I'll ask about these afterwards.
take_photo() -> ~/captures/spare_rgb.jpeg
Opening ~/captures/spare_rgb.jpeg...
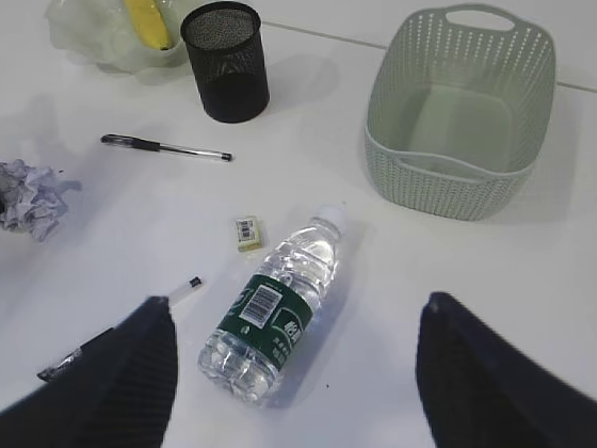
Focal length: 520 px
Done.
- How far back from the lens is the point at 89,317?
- approx. 47.9 centimeters
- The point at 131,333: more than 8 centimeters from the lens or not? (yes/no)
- yes
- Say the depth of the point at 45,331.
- approx. 47.4 centimeters
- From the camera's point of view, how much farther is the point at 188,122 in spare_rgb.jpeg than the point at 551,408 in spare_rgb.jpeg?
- approx. 53.2 centimeters
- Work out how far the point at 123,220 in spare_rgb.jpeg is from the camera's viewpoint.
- approx. 53.5 centimeters
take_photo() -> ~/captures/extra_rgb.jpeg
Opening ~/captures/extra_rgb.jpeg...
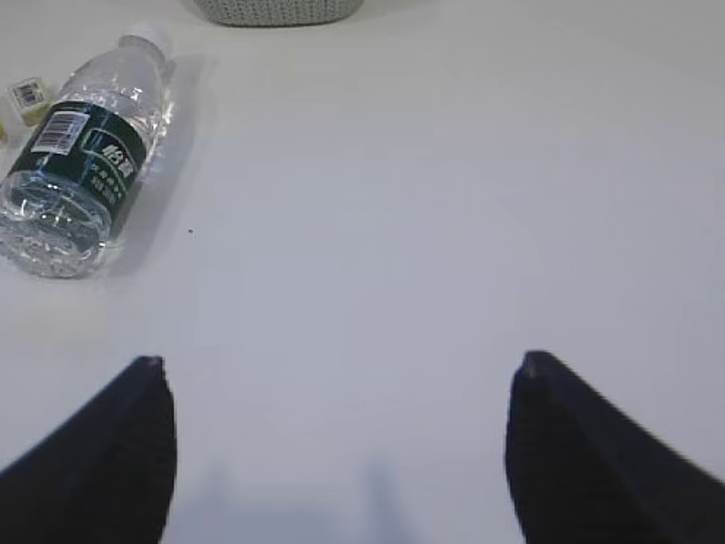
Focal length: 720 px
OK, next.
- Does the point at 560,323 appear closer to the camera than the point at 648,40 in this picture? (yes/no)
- yes
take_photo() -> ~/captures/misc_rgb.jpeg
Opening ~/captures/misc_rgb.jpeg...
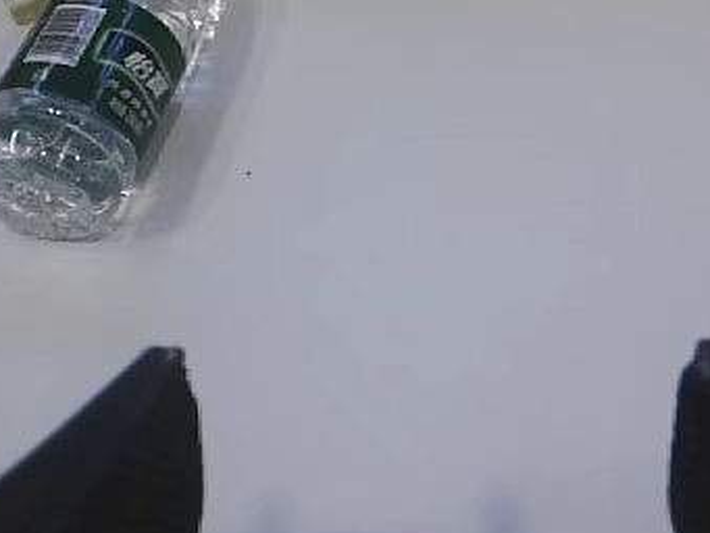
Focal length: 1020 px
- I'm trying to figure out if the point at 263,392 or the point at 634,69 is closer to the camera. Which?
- the point at 263,392
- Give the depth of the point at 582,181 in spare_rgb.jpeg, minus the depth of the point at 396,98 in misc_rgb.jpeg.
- 8.5 centimeters
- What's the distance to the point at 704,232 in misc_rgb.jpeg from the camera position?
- approx. 37.7 centimeters
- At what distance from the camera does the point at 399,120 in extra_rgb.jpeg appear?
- approx. 46.1 centimeters
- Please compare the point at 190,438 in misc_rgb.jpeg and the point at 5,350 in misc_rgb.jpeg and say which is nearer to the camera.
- the point at 190,438 in misc_rgb.jpeg
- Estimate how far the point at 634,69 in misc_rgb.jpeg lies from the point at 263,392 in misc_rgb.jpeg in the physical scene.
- approx. 20.5 centimeters
